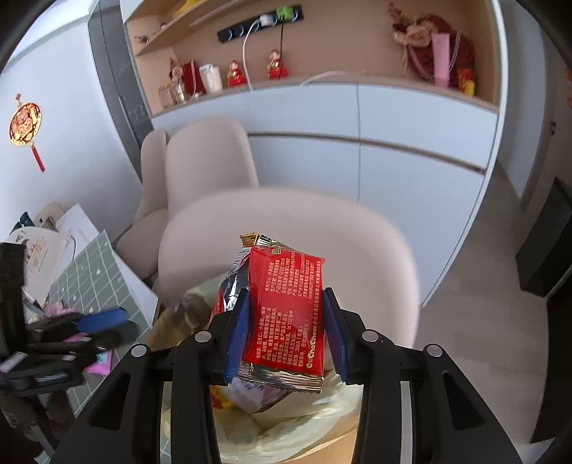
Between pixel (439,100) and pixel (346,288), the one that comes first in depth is pixel (346,288).
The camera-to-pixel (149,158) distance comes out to 37.0 in.
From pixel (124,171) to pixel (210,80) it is 57.4 in.
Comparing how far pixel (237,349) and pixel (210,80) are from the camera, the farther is pixel (210,80).
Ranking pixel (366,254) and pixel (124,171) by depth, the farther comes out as pixel (124,171).
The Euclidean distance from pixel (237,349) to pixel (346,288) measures 7.1 in.
